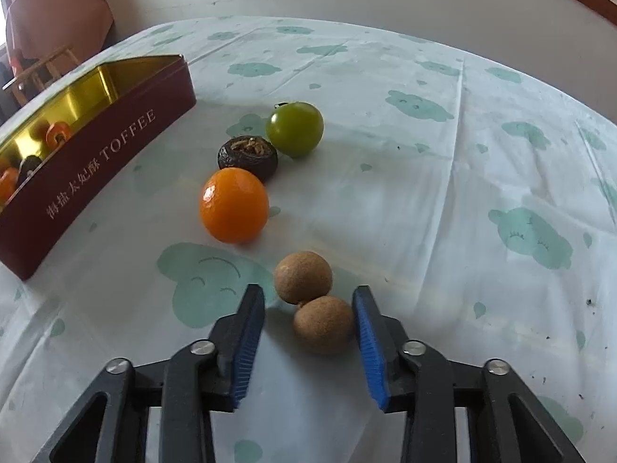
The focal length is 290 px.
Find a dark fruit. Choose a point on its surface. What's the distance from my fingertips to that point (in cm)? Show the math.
Where the fingertips would meet: pixel (309, 297), depth ≈ 12.9 cm
Dark fruit: pixel (248, 157), depth ≈ 16.2 cm
Forward = object depth − fingertip depth = 16.2 − 12.9 = 3.3 cm
Right of the fingertips ≈ -3.5 cm
Down from the fingertips ≈ -7.1 cm
Total distance = √(forward² + right² + down²) = √(3.3² + (-3.5)² + (-7.1)²) = 8.6 cm
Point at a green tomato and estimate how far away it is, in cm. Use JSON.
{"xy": [295, 129], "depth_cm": 17.0}
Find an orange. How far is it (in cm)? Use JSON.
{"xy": [234, 207], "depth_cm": 12.8}
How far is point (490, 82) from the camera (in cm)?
28.6
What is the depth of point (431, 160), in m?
0.185
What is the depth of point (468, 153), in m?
0.190
